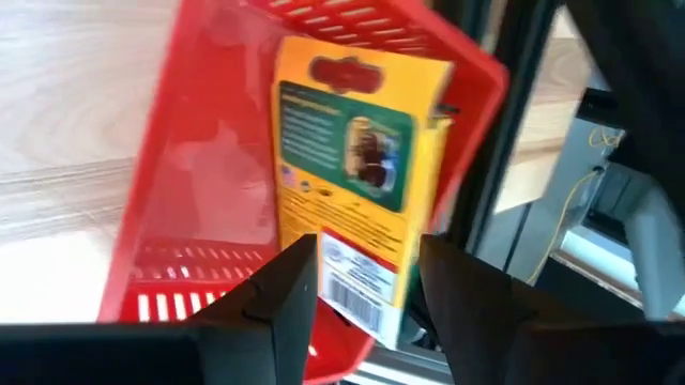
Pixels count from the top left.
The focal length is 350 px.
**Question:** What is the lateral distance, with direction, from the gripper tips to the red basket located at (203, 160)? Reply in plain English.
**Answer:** I'd say 6.8cm to the left.

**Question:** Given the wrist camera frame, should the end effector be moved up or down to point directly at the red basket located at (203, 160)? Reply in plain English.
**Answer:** Up, in its own frame.

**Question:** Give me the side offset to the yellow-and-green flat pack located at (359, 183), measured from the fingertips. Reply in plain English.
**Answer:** Roughly 0.4cm to the left for the yellow-and-green flat pack located at (359, 183).

